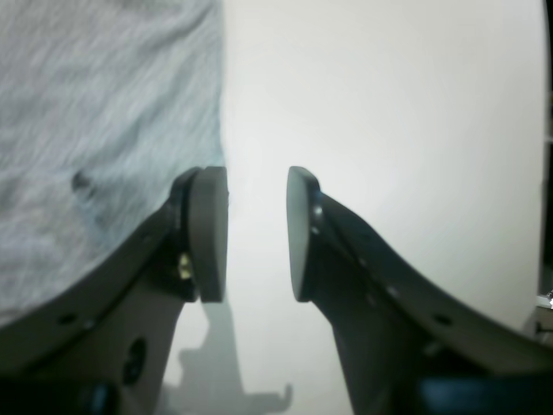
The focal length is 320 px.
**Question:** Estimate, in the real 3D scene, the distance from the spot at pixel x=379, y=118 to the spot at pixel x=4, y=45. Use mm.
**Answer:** 276

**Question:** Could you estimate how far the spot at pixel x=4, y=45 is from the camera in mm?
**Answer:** 186

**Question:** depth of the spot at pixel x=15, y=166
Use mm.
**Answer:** 183

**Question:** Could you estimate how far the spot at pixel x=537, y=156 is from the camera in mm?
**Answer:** 365

